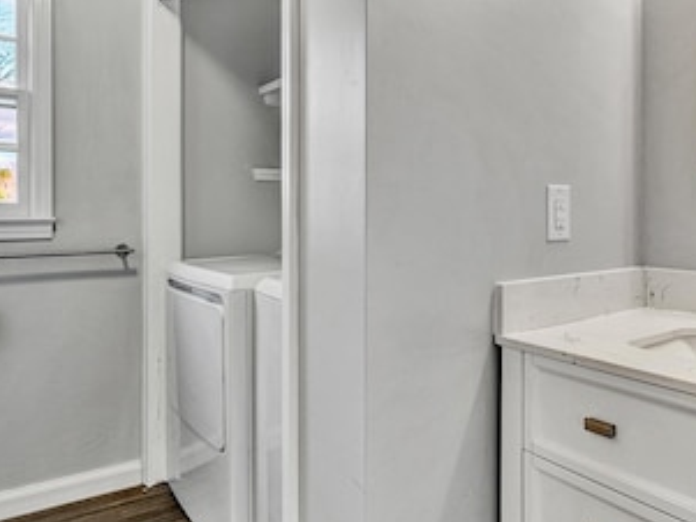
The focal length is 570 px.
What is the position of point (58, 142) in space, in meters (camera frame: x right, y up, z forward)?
(-1.13, 0.48, 2.24)

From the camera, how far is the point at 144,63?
7.69ft

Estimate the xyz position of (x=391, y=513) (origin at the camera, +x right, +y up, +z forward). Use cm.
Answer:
(8, -46, 108)

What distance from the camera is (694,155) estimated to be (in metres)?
1.43

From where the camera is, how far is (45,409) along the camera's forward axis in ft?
7.54

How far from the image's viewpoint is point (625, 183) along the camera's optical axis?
1.48m

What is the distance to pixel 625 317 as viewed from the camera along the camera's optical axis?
140 cm

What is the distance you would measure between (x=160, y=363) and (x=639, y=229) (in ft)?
6.21

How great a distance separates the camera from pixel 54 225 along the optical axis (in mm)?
2253

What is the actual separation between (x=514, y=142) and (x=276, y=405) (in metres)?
0.96

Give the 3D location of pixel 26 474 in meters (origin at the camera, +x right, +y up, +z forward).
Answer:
(-1.24, -0.82, 2.28)

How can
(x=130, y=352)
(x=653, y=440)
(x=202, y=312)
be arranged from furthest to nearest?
(x=130, y=352) > (x=202, y=312) > (x=653, y=440)

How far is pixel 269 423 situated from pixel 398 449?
2.23 feet

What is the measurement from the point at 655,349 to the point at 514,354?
1.06ft

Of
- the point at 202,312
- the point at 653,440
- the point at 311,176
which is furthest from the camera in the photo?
the point at 202,312

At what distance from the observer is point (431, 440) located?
1123mm

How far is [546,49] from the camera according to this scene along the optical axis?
49.1 inches

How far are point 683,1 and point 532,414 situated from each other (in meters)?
1.13

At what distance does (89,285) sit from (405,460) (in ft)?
5.70

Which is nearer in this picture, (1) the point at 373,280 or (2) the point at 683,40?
(1) the point at 373,280

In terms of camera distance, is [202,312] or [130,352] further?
[130,352]

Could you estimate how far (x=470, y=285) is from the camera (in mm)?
1145

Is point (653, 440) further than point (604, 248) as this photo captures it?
No
